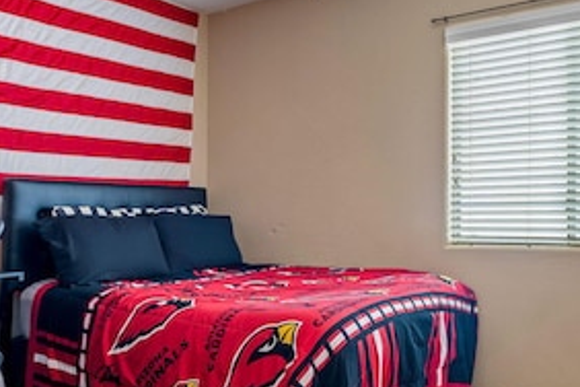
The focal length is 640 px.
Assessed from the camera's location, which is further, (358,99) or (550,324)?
(358,99)

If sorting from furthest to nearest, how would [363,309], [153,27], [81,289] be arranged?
[153,27] → [81,289] → [363,309]

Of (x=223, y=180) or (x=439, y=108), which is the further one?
(x=223, y=180)

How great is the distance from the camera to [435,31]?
11.7 ft

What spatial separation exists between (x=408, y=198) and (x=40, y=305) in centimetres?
200

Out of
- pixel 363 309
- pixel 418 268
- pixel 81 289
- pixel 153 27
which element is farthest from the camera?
pixel 153 27

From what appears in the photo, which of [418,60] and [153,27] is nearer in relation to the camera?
[418,60]

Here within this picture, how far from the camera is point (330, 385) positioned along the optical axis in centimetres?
208

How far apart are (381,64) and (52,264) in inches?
84.3

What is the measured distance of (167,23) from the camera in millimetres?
4391

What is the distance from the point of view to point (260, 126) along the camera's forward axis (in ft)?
14.2

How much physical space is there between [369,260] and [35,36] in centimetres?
225

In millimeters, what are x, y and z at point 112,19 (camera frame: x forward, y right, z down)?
(4026, -1077, -1057)

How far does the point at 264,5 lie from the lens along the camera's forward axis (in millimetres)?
4366

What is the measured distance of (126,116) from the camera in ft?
13.4

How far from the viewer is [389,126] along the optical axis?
3.73m

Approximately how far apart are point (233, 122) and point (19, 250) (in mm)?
1687

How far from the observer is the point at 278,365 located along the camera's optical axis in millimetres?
2178

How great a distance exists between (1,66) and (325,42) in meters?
1.85

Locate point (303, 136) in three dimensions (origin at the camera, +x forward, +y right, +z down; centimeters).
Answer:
(412, 9, -36)

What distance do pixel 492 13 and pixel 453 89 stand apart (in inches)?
17.2

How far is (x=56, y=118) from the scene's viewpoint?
373 centimetres

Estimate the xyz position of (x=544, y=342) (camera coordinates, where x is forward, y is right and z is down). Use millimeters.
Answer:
(3092, 1262, 740)
